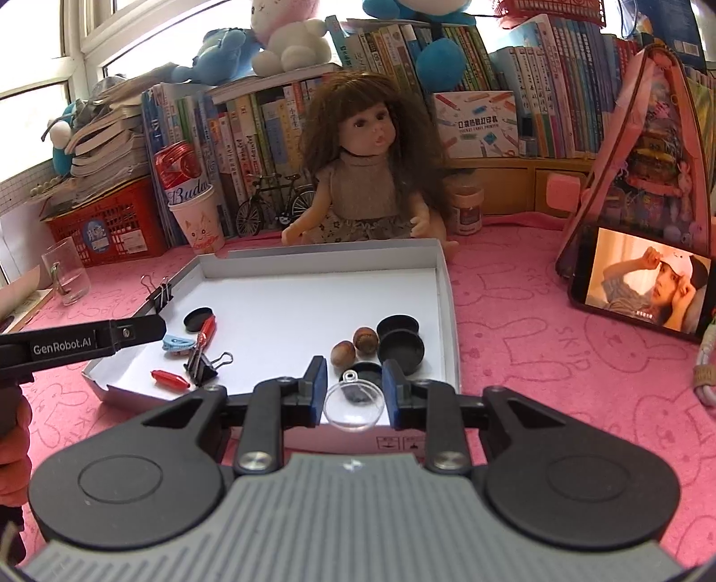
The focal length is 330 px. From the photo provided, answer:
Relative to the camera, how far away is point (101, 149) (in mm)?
445

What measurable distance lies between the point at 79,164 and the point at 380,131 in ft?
1.93

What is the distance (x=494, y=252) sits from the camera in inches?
14.59

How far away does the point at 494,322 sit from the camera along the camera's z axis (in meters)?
0.27

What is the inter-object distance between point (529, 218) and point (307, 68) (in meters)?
0.39

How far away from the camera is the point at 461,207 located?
0.40 m

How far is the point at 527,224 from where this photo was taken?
0.42 metres

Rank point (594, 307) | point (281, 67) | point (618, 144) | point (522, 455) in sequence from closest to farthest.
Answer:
point (522, 455), point (618, 144), point (594, 307), point (281, 67)

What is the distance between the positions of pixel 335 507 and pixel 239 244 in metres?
0.51

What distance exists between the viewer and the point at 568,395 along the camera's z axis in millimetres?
187

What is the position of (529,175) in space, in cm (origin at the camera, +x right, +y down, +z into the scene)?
(24.9, -15.7, 41.0)

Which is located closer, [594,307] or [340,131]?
[594,307]

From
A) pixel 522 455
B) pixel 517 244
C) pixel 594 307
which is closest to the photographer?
pixel 522 455

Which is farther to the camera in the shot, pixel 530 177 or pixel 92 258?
pixel 92 258

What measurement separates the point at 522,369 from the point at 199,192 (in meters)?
0.47

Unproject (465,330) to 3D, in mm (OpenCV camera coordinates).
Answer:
(93, 37, 266)

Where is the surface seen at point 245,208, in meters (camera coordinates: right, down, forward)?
(-0.182, -0.128, 0.527)

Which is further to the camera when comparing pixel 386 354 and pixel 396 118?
pixel 396 118

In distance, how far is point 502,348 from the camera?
0.783 feet

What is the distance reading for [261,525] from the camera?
1.55 inches

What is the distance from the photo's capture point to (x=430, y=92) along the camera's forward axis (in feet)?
1.31

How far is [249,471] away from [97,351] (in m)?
0.13

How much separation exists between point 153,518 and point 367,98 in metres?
0.38
